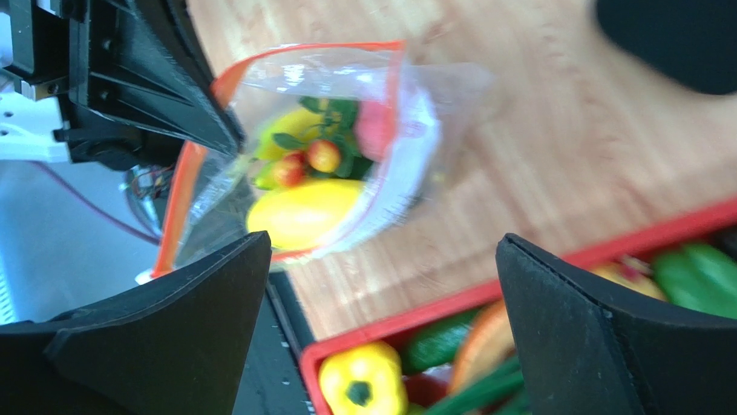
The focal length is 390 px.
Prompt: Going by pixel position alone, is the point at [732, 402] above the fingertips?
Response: Nope.

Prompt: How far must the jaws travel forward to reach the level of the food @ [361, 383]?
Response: Around 0.6 cm.

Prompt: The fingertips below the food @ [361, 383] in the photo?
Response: Nope.

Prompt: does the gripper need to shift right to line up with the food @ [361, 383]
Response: Nope.

